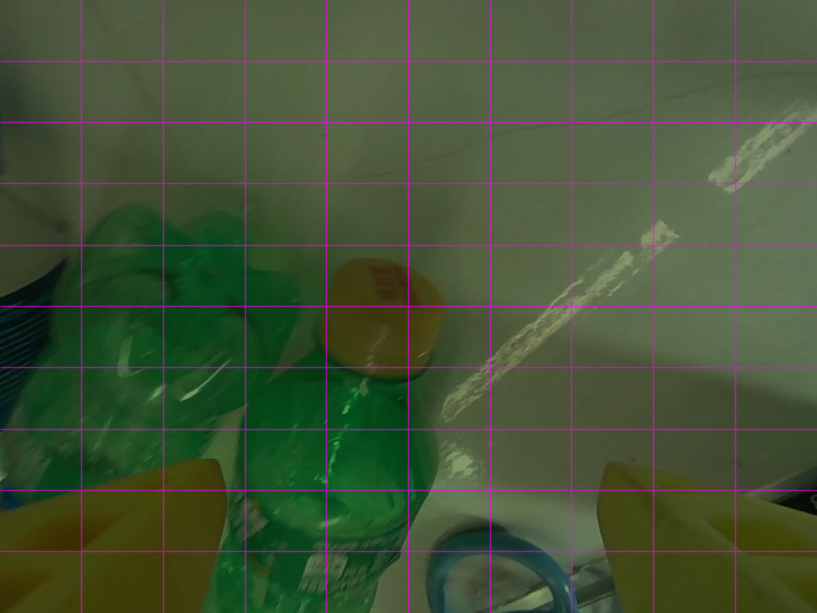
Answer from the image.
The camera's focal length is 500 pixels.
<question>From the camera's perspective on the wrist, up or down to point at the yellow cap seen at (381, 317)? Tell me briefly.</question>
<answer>The answer is up.</answer>
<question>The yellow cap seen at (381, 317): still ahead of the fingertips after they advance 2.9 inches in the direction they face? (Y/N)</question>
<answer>N</answer>
